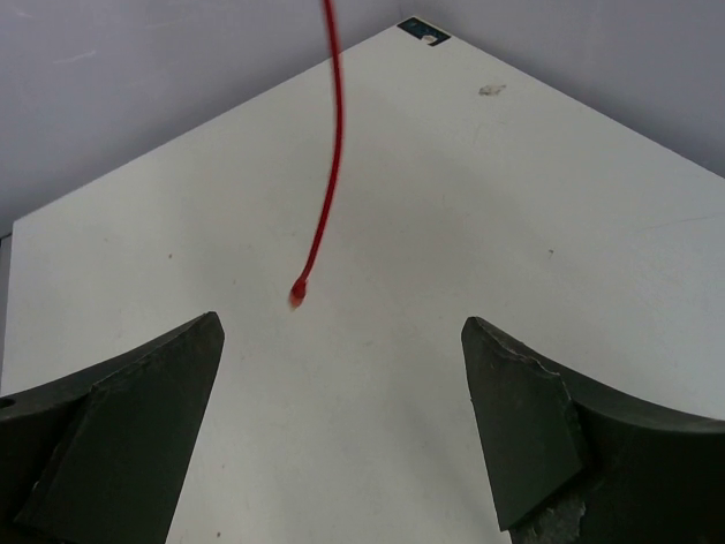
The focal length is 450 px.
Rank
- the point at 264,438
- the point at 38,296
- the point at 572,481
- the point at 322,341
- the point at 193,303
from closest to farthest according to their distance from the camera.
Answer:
the point at 572,481
the point at 264,438
the point at 322,341
the point at 193,303
the point at 38,296

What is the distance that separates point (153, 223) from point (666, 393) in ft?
1.84

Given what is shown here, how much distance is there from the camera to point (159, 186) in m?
0.62

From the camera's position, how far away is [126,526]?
3.60 inches

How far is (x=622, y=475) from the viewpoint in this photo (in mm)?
65

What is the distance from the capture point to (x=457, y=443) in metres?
0.32

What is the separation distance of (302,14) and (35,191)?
0.49 m

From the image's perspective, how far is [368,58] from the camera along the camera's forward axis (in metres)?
0.69

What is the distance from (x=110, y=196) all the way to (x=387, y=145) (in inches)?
15.74

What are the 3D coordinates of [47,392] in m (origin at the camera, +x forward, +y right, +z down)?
(0.082, -0.058, 0.022)

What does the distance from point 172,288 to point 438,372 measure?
304 millimetres

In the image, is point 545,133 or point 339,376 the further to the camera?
point 545,133

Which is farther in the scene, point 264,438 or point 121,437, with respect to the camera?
point 264,438

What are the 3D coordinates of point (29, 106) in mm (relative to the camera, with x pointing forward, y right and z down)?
(602, -449, -223)

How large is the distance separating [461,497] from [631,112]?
0.42 metres

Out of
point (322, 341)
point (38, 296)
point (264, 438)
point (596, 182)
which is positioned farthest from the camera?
point (38, 296)

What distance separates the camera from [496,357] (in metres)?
0.12

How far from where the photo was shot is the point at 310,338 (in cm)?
40.4

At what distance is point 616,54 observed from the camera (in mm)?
452

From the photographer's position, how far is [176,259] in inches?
20.26

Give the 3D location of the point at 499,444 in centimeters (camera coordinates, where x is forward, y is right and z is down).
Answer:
(11.2, 3.4, 4.3)

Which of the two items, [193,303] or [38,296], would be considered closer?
[193,303]

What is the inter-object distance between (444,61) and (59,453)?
66.5 cm
